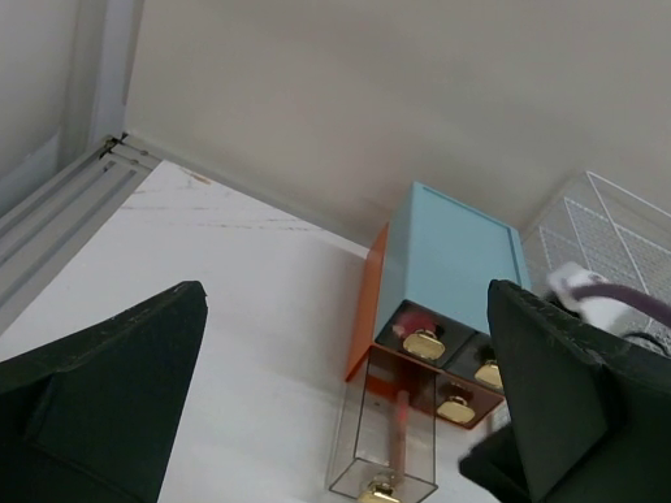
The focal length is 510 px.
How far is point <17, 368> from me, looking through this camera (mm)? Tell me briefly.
Point <17, 368> lies at roughly 88 mm from the camera.

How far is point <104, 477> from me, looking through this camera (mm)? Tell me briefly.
Point <104, 477> lies at roughly 96 mm from the camera.

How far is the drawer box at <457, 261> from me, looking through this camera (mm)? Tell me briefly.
The drawer box at <457, 261> lies at roughly 560 mm from the camera.

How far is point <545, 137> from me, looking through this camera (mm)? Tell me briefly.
Point <545, 137> lies at roughly 650 mm from the camera.

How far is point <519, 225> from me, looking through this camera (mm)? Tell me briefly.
Point <519, 225> lies at roughly 736 mm from the camera.

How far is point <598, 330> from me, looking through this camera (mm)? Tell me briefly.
Point <598, 330> lies at roughly 99 mm from the camera.

